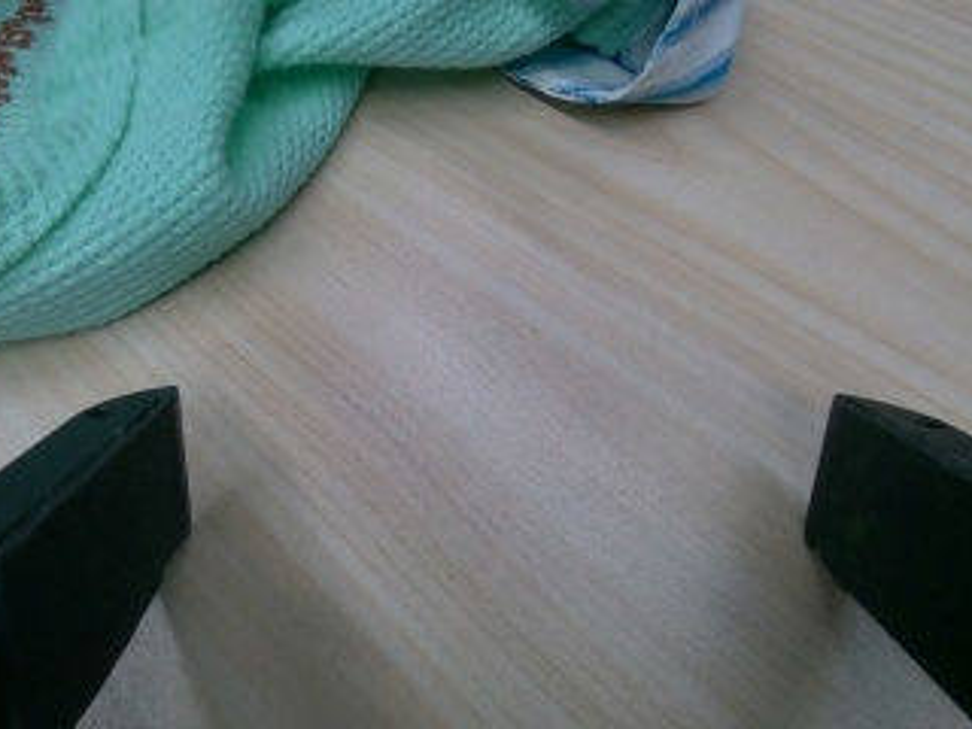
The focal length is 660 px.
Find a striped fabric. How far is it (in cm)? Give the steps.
Position in the image: (657, 65)
Endpoints: (542, 51), (733, 51)
Span in pixels = 733 - 542 = 191 px
Actual span ≈ 3.8 cm
Depth = focal length · actual span / span in pixels = 660 · 3.8 / 191 = 13.1 cm
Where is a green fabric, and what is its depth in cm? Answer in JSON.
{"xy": [168, 123], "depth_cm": 11.1}
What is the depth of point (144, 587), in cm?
6.9
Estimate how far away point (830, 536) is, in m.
0.084
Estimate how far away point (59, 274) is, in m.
0.105
